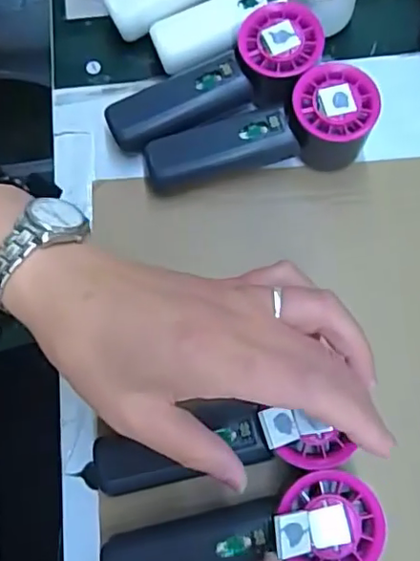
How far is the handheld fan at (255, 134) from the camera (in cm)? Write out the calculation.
Edges: (154, 192), (379, 89)
Physical size ≈ 17.0 cm
Size in pixels = sqrt((379 - 154)^2 + (192 - 89)^2) = 247 px
Focal length ≈ 570 px
Distance from the camera = focal length * physical size / size in pixels = 570 * 17.0 / 247 = 39.2 cm
